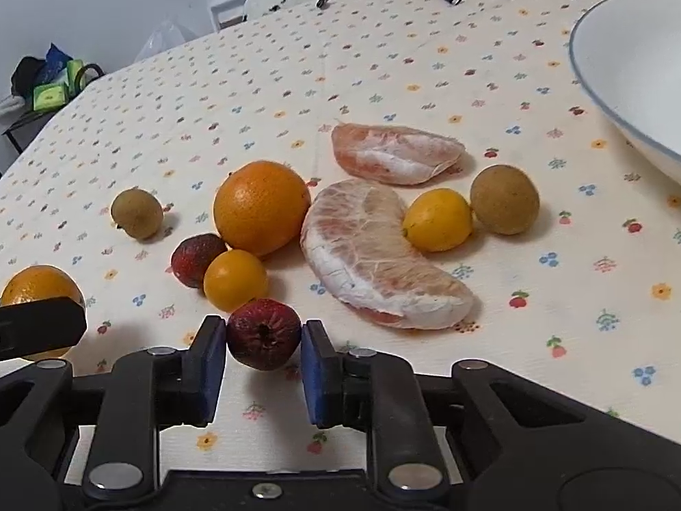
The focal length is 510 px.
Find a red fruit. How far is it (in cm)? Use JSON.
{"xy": [193, 256], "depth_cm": 20.9}
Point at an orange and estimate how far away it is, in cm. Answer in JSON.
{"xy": [235, 278], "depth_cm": 19.3}
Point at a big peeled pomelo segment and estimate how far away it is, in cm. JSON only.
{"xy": [356, 247], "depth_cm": 18.3}
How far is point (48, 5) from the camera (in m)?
1.754
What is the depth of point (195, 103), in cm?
40.7
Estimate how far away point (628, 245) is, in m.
0.152
